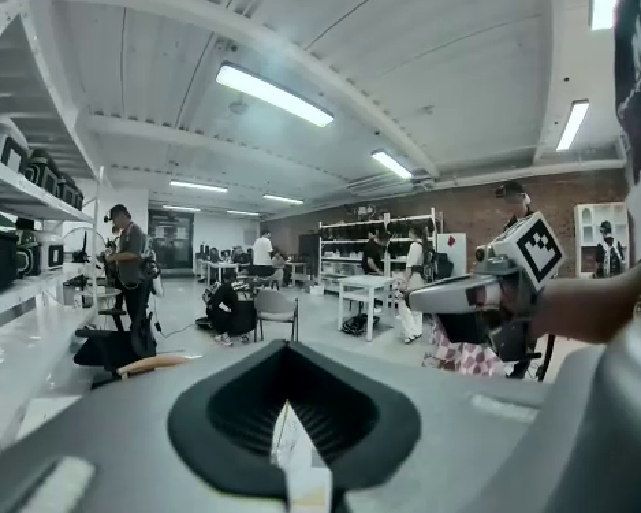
**does the camera sit more than 7.5 m from pixel (197, 209)**
No

**Depth to pixel (186, 90), please. (Unit: m)**
Approx. 1.49 m

**Say the depth of pixel (231, 242). (Unit: m)**
Approx. 5.11 m

**Ranking pixel (164, 190) and pixel (126, 73) by distance from the camera, which comes out farther?**
Pixel (164, 190)

**Tell me how far it is between pixel (231, 242) and pixel (164, 190). (Unit: m)**
Approx. 2.23 m

**From this vantage point, how far off is pixel (156, 244), in m?**
Approx. 4.23 m

**Could you estimate how far pixel (391, 234) is from the camera, in m?**
Approx. 4.30 m

